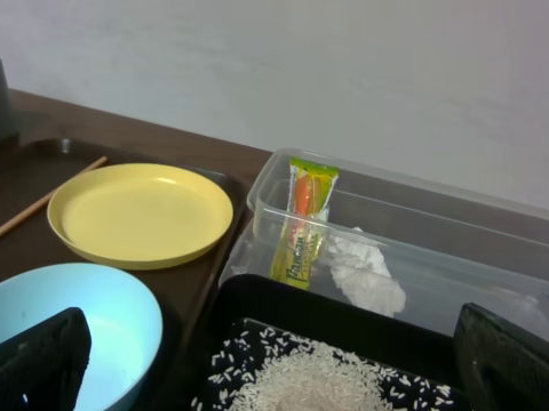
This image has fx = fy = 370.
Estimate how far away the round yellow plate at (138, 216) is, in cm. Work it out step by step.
Physical size ≈ 18.0 cm
Opposite edges: (48, 216), (231, 216)
Apparent size = 231 - 48 = 183 px
Depth = focal length * physical size / apparent size = 370 * 18.0 / 183 = 36.4 cm
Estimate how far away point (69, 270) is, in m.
0.259
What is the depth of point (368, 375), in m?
0.277
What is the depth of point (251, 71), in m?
0.570
